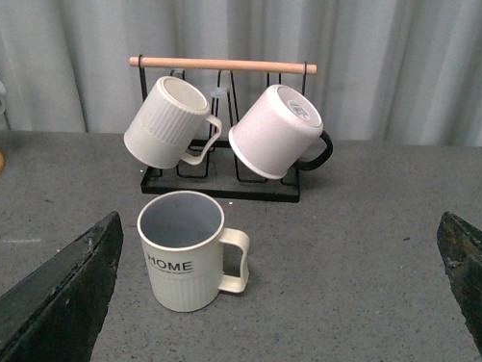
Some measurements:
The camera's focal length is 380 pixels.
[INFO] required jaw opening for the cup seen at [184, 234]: 9.9 centimeters
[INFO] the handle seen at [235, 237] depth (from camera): 36.6 centimeters
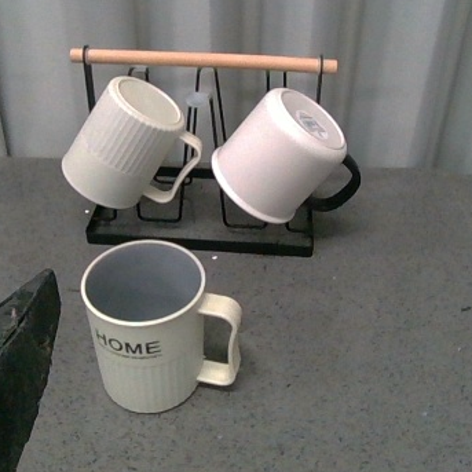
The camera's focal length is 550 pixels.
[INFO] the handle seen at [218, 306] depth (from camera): 36.6 centimeters
